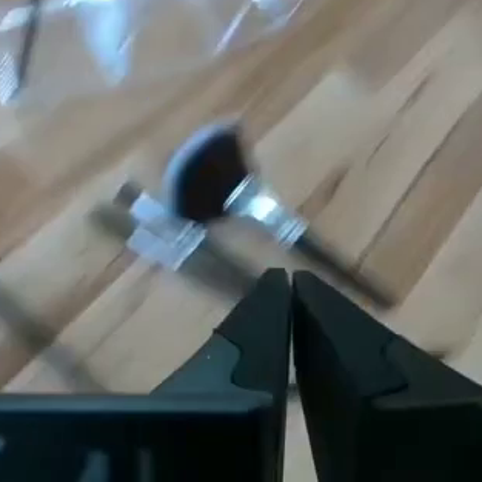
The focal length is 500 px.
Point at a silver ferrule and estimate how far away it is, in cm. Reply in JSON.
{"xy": [253, 204], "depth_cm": 29.0}
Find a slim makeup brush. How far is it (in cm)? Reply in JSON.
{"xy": [214, 190], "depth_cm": 28.4}
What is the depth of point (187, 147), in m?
0.28
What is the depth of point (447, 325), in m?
0.32
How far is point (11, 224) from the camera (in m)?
0.24
